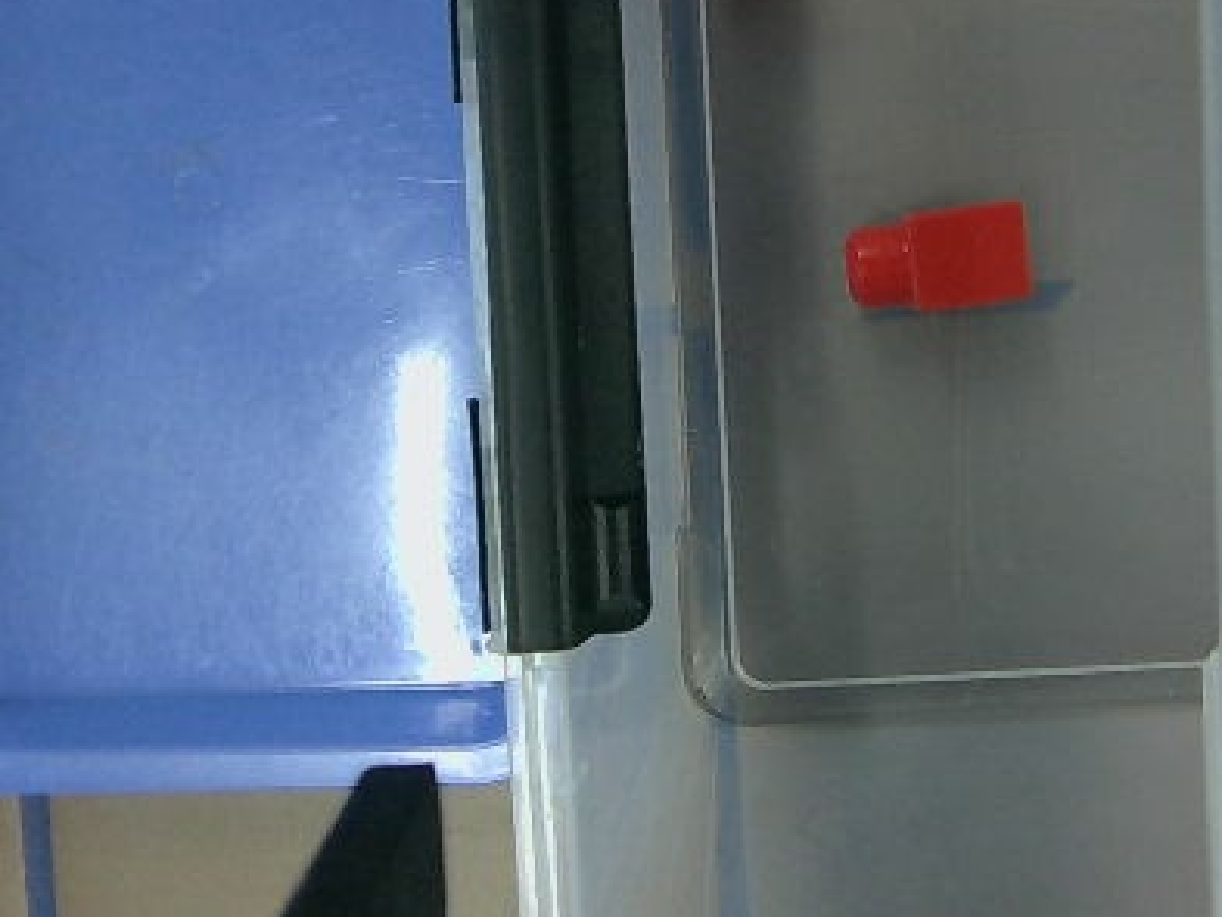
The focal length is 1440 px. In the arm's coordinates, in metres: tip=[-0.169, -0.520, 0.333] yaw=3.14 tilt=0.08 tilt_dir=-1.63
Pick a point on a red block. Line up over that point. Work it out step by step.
Red block: at (940, 259)
Going straight down, the gripper lands at: (812, 404)
Error right in the image ≈ 0.041 m
Error up in the image ≈ 0.050 m
Image right, in the arm's axes = (cos(yaw), sin(yaw)) = (cos(3.14), sin(3.14)) = (-1.000, 0.002)
Image up, in the arm's axes = (-sin(yaw), cos(yaw)) = (-0.002, -1.000)
Move = error right × image right + error up × image up = 0.041 × (-1.000, 0.002) + 0.050 × (-0.002, -1.000) = (-0.041, -0.050) m
Goal = tip + move = (-0.169, -0.520) + (-0.041, -0.050) = (-0.210, -0.570) m
Distance to move = √((-0.041)² + (-0.050)²) = 0.065 m
Already lined up (within 0.02 m)? 0.065 ≥ 0.02, so no
